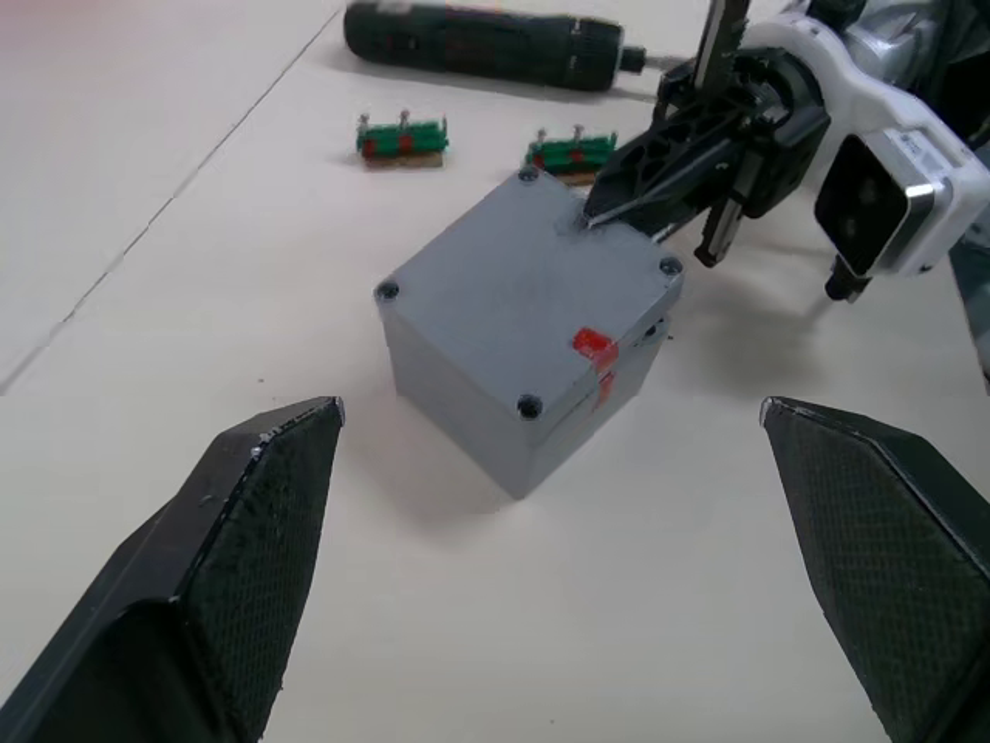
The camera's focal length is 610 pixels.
[request] Considering the gripper fingers open to 4 cm, is the grey box @ (523, 321) too wide to fit between them? True or false?
[reply] True
[request] Using the grey box @ (523, 321) as the baseline, is the small green connector block @ (407, 143) closer to the camera or farther from it?
[reply] farther
[request] Direction in the image for moving the small green connector block @ (407, 143) to the grey box @ (523, 321)? Answer up or down.
[reply] down
